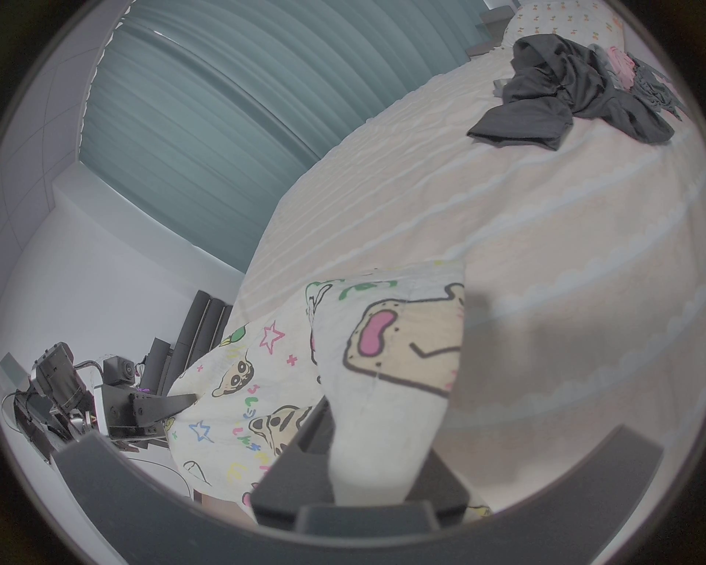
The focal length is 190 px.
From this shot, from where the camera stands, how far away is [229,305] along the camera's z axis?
188.6cm

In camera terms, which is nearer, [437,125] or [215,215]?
[437,125]

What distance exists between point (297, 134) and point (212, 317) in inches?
72.91

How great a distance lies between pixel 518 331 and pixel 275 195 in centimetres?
174.4

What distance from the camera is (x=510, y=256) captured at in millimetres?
138

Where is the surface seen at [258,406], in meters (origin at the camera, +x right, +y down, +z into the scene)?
(-0.062, 0.081, 0.104)

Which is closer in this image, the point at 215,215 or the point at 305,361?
the point at 305,361

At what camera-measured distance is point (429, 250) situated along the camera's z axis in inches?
8.10

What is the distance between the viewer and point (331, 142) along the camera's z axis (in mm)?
1138

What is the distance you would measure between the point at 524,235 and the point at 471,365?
0.412ft

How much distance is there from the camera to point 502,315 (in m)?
0.125

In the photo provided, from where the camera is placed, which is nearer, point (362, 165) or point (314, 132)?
point (362, 165)

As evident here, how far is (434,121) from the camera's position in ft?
1.149

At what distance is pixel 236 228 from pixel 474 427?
7.052ft

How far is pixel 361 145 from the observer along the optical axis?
611mm

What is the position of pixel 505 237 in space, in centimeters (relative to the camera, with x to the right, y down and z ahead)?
(14.4, -4.3, 14.7)

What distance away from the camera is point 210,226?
163.4 cm

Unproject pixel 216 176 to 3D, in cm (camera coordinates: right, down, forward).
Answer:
(-115.0, -89.5, 125.4)

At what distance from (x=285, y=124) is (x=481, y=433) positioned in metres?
1.591

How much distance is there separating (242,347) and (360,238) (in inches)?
9.15

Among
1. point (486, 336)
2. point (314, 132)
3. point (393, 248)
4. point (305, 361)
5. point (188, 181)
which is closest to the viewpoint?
point (305, 361)

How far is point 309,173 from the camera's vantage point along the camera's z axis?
1.001 metres

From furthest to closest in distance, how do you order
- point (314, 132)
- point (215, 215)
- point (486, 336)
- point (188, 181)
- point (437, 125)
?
point (215, 215) → point (188, 181) → point (314, 132) → point (437, 125) → point (486, 336)
